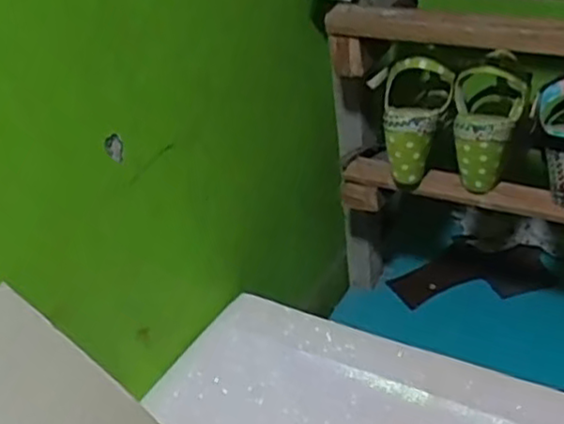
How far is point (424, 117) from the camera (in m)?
0.78
